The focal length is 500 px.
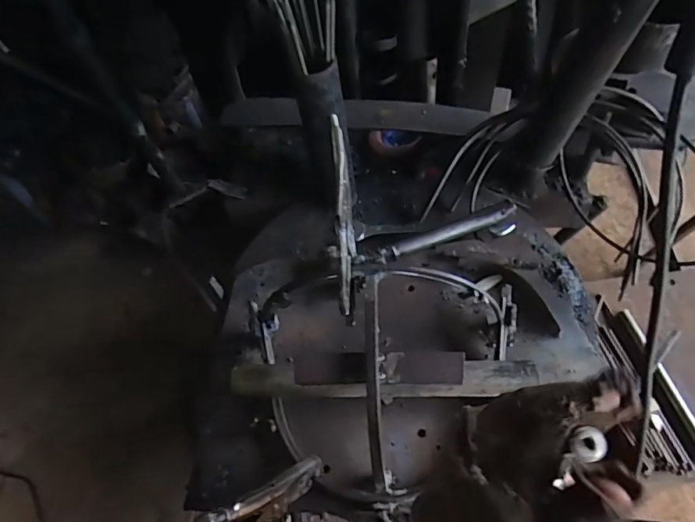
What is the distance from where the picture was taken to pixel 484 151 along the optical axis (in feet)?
2.103

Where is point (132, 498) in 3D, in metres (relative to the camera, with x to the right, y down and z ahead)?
(-0.589, 0.651, 1.359)

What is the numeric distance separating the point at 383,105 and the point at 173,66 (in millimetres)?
1424

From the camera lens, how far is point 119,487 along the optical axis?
1.372m

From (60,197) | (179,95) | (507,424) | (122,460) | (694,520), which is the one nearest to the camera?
(507,424)

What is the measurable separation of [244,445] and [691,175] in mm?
1694

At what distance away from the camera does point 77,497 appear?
1.339 metres

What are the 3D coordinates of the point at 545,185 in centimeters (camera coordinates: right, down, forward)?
(26.6, -10.1, 66.7)

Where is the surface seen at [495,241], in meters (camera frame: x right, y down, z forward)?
(0.177, -0.023, 0.594)

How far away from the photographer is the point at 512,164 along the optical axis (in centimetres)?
65.8

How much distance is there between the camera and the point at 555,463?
0.772ft

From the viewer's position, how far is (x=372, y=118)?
2.195 feet

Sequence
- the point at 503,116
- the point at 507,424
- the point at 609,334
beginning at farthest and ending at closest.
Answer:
the point at 609,334 → the point at 503,116 → the point at 507,424

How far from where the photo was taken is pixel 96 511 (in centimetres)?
132.9

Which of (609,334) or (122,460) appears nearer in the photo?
(609,334)

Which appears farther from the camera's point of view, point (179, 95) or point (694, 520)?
point (179, 95)

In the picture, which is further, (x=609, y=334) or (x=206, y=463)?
(x=609, y=334)

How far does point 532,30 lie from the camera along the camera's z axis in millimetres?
675

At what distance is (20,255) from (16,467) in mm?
748

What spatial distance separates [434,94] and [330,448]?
0.515m

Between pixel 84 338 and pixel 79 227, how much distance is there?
1.206ft

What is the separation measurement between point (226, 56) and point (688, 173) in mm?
1486

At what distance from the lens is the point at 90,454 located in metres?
1.407
